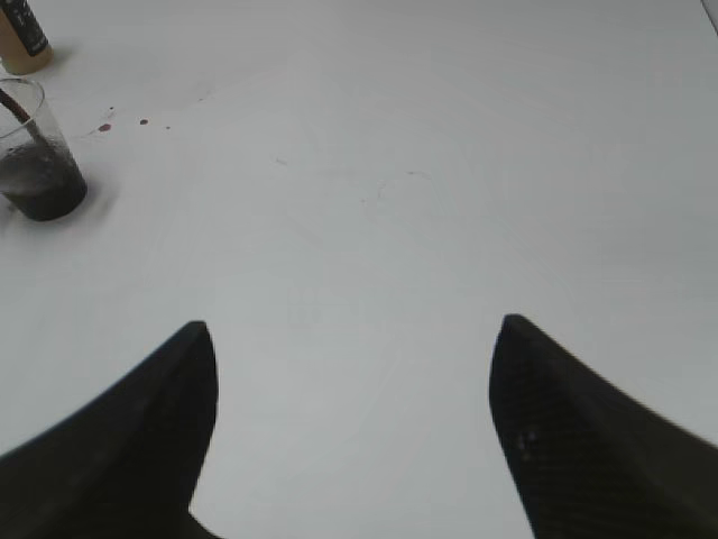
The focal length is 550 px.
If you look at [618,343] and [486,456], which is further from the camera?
[618,343]

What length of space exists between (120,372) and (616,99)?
1.483 feet

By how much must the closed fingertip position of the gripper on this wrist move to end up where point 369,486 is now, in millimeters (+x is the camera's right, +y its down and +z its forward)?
(6, 106, 186)

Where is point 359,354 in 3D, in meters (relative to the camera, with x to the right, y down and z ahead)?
(-0.001, 0.068, 0.355)

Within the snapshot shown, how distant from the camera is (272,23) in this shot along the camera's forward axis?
0.58m

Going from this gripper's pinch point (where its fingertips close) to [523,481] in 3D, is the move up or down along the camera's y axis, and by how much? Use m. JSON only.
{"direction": "down", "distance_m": 0.019}

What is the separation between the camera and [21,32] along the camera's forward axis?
52.4cm

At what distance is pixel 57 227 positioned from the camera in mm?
428

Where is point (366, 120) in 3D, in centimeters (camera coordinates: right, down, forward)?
(0.4, -11.4, 48.9)

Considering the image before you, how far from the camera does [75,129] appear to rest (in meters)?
0.50

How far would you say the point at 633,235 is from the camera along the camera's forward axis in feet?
1.31

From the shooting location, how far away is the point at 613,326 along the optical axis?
358mm

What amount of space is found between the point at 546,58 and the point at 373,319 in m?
0.32

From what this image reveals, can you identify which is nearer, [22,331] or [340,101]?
[22,331]

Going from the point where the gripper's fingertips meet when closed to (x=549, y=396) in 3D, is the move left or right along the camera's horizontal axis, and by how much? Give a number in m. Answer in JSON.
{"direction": "right", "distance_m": 0.033}

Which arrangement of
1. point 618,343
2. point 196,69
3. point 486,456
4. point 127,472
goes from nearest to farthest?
point 127,472 < point 486,456 < point 618,343 < point 196,69

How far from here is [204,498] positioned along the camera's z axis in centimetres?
30.6

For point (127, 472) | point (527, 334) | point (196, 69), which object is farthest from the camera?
point (196, 69)

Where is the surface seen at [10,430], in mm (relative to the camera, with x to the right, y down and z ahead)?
(-209, 108, 330)

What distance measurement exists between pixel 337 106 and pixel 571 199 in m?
0.22

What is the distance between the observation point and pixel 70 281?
39.7 cm

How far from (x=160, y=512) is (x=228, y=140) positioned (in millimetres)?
424

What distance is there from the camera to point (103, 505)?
0.07m

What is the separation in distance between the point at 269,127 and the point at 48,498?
1.480 feet

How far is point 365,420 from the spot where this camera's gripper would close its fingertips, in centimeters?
22.2

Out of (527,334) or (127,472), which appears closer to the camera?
(127,472)

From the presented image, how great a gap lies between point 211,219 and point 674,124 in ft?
1.28
